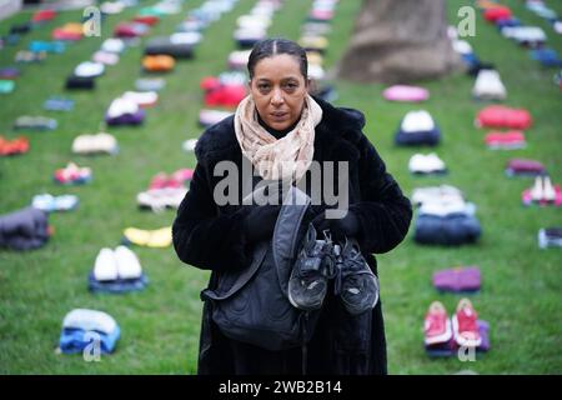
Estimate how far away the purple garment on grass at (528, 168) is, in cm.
1589.1
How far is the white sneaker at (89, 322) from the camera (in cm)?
1006.2
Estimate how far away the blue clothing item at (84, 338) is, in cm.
989.1
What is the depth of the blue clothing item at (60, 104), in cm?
2078.1
